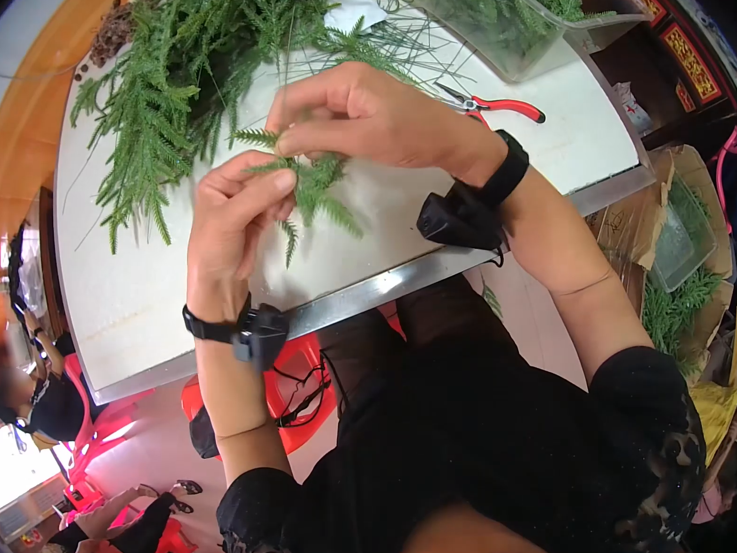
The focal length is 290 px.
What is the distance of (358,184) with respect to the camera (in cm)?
27.4

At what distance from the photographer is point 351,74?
0.133 metres

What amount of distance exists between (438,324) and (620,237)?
2.047ft

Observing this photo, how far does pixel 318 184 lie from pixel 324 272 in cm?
11.9

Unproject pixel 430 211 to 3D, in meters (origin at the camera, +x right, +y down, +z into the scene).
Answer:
(0.043, -0.046, 0.195)

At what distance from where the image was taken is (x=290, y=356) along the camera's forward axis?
2.689 feet

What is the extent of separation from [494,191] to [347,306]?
17.4 cm

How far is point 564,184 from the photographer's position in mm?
254

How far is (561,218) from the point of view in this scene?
0.191 m

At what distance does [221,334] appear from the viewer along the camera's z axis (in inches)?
9.02

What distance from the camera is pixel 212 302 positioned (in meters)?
0.204

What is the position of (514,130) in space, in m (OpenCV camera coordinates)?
(0.160, -0.158, 0.256)

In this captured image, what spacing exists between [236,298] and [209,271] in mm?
42

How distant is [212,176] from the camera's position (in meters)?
0.182

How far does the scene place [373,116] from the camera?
0.464ft

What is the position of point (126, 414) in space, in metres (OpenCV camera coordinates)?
(-1.533, 0.879, 1.193)
